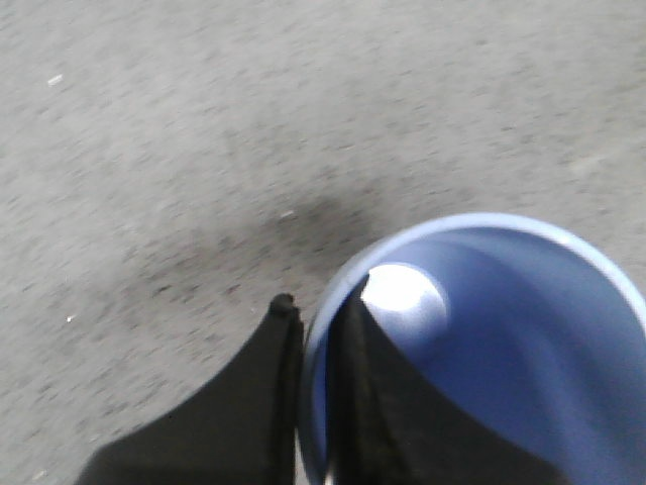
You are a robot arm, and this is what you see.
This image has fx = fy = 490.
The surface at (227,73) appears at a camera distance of 10.5 in.
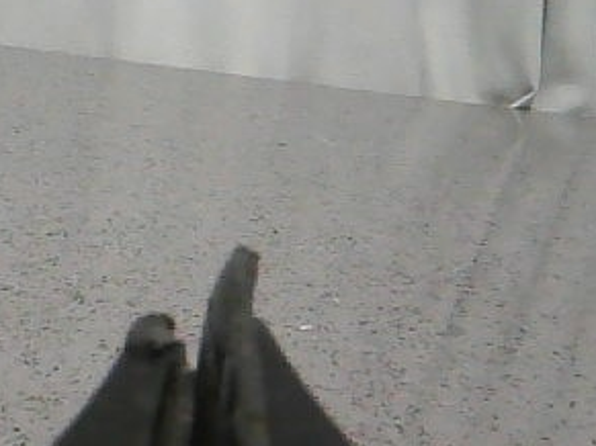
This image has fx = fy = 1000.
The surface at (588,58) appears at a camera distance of 32.3 in.
